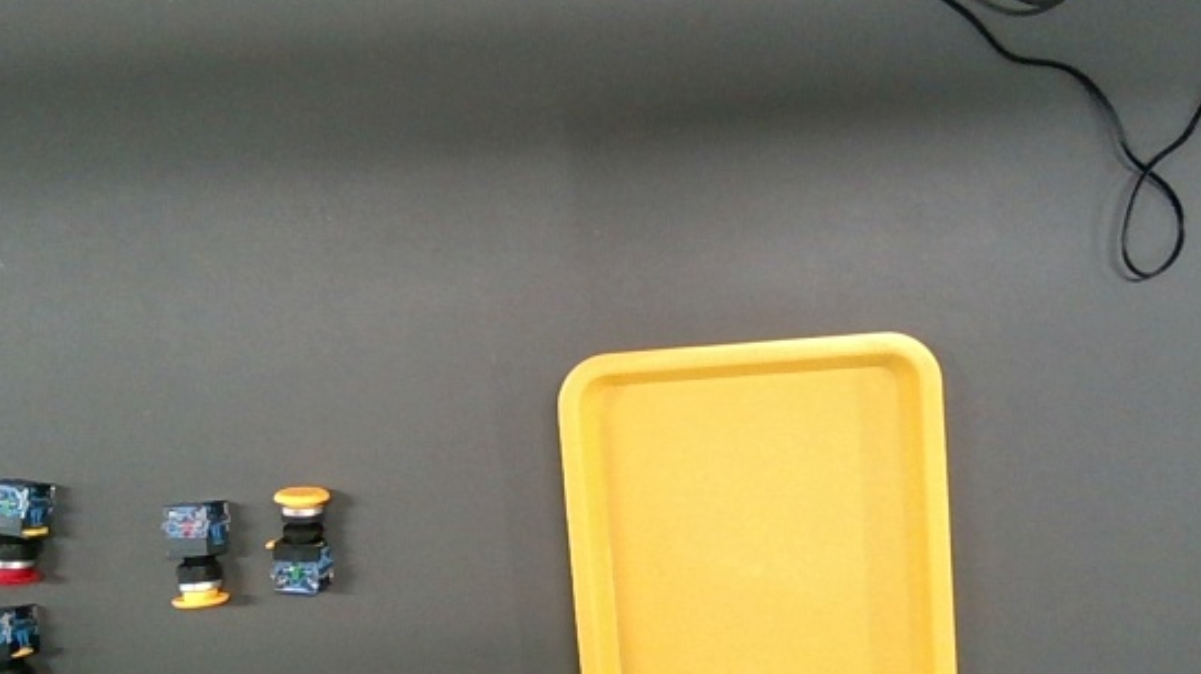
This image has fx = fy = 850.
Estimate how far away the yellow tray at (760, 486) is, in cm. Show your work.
True size ≈ 26.3 cm
Edge pixels: (574, 588), (949, 561)
Size in the image = sqrt((949 - 574)^2 + (588 - 561)^2) = 376 px
Depth = focal length * true size / size in the image = 850 * 26.3 / 376 = 59.5 cm
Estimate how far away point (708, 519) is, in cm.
62.4
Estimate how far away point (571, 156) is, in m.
0.61
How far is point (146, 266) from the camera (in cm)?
64.9
